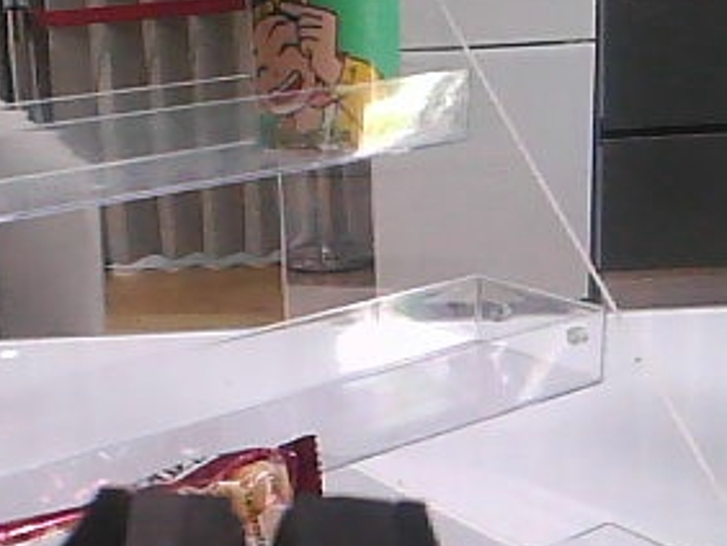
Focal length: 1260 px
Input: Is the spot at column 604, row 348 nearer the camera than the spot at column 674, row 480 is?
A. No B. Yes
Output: B
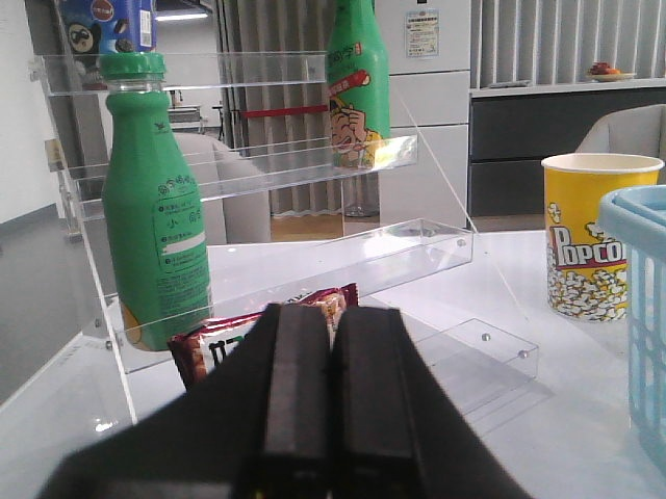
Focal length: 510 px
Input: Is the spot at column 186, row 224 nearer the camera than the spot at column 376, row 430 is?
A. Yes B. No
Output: B
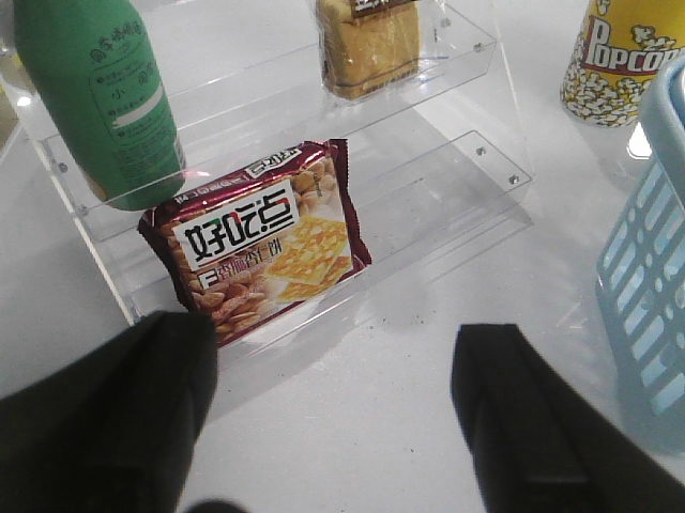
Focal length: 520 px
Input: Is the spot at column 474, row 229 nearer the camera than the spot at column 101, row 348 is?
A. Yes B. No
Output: B
